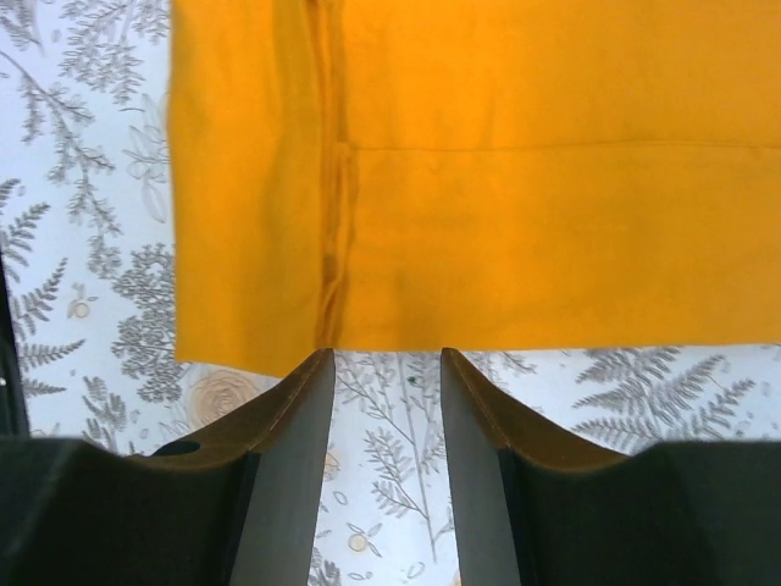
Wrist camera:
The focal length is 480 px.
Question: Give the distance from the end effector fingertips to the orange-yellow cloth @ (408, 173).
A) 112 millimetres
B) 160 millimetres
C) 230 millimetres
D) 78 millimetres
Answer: A) 112 millimetres

